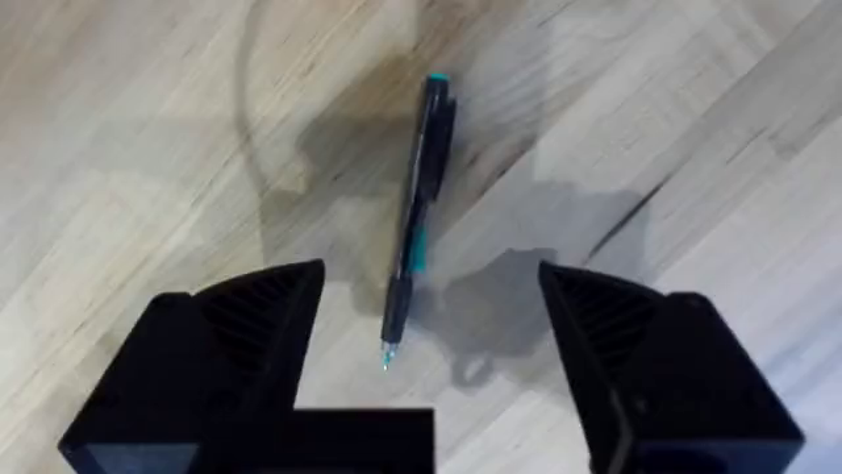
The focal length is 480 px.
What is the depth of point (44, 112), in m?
0.22
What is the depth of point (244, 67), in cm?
21.6
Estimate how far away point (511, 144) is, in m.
0.22
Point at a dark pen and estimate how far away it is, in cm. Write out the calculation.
Position in the image: (420, 210)
Endpoints: (393, 357), (444, 75)
Span in the image = sqrt((444 - 393)^2 + (357 - 75)^2) = 287 px
Real span: about 14.1 cm
Distance = focal length * real span / span in the image = 480 * 14.1 / 287 = 23.6 cm
